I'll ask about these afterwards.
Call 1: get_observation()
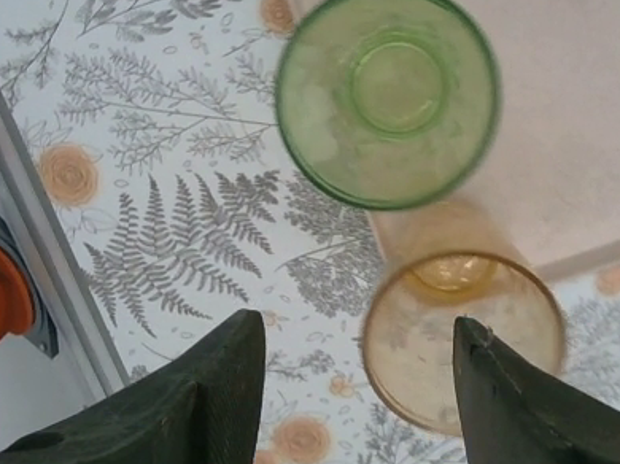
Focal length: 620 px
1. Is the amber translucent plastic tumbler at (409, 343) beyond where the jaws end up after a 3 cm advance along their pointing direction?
yes
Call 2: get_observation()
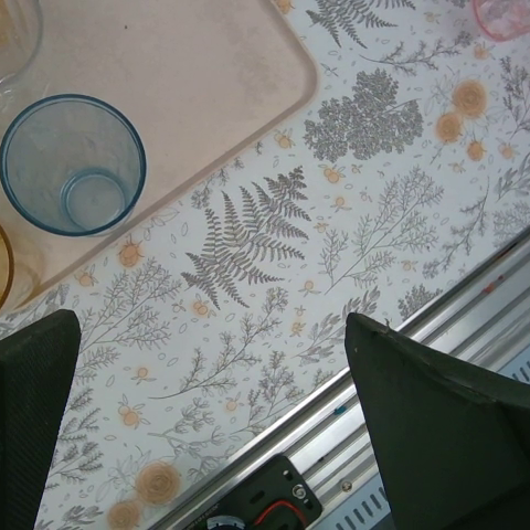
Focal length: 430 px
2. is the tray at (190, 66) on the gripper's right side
no
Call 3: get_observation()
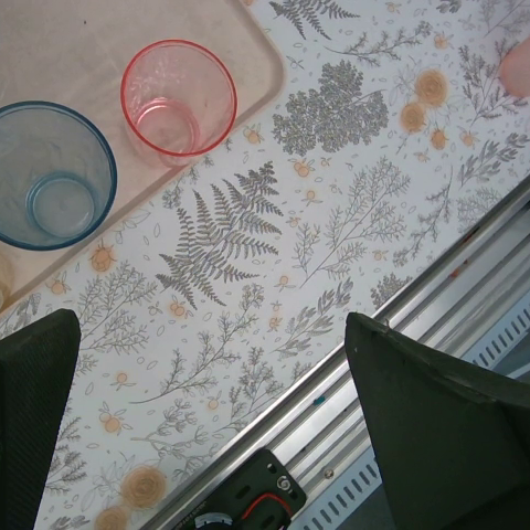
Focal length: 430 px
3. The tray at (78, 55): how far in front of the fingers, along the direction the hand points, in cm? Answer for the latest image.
Around 30.1 cm to go.
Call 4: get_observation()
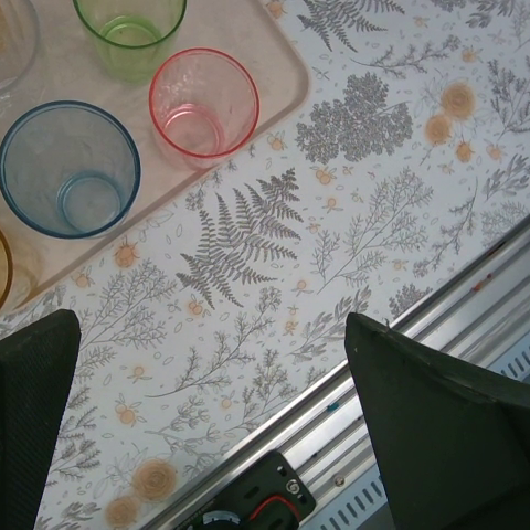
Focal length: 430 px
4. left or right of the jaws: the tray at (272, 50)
I'd say right.
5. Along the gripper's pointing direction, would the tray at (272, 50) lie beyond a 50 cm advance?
no
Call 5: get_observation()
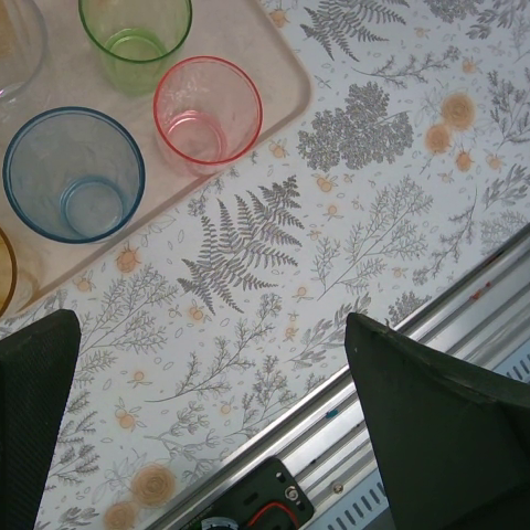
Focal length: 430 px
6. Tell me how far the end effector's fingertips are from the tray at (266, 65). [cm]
Roughly 35.9 cm.
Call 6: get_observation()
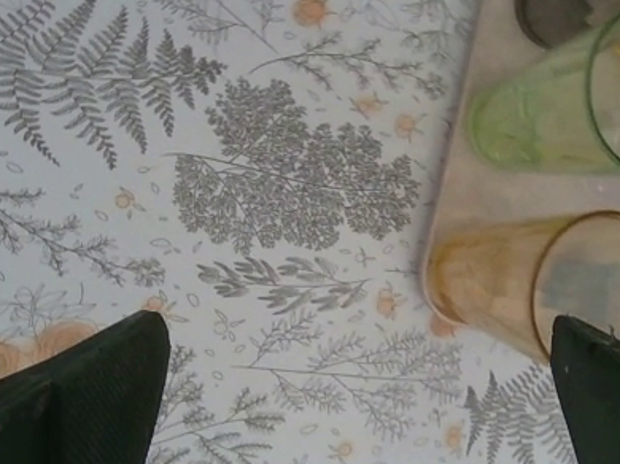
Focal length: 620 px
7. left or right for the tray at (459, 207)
Right, no doubt.
